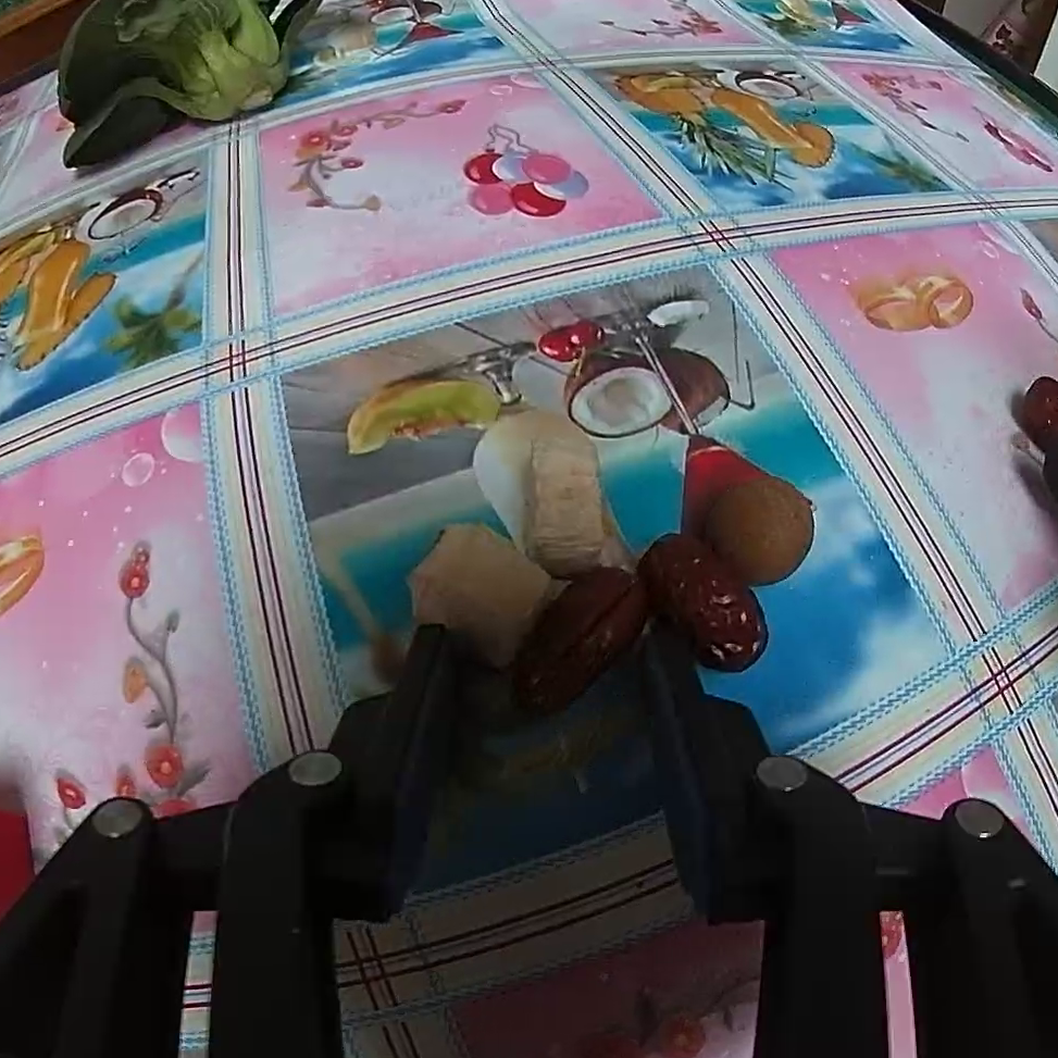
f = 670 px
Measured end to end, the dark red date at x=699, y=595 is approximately 1.1 in.
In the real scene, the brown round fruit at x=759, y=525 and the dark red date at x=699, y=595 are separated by 1.0 in, point to point.
